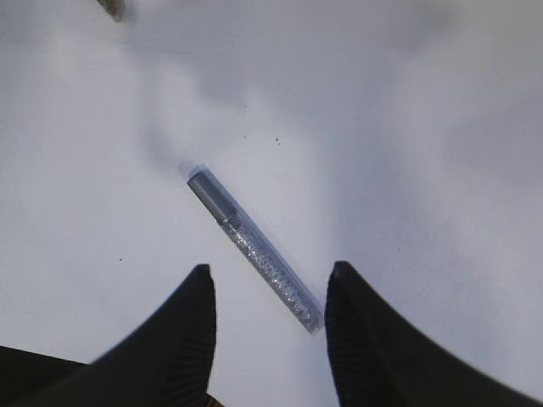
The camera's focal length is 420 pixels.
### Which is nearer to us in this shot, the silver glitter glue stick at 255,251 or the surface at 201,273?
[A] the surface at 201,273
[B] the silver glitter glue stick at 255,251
A

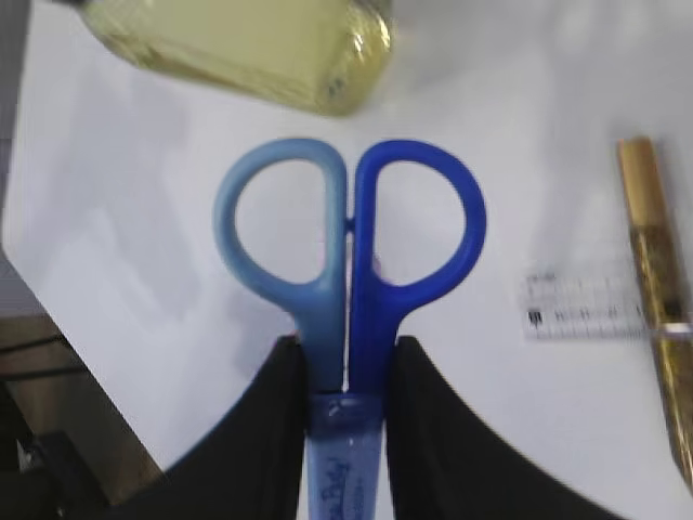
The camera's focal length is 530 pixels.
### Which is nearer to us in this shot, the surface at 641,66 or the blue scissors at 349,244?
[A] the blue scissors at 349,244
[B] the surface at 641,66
A

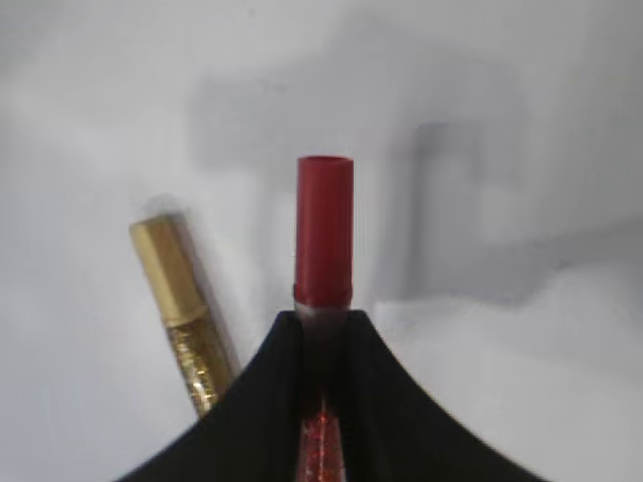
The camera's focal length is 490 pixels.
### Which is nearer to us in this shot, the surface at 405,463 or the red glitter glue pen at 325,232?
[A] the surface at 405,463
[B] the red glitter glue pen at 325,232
A

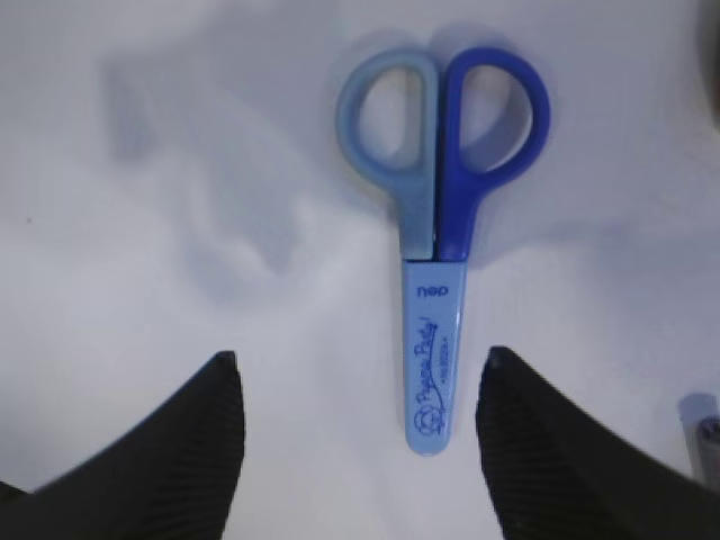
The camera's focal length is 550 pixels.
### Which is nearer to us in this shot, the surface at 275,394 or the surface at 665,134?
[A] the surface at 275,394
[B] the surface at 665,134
B

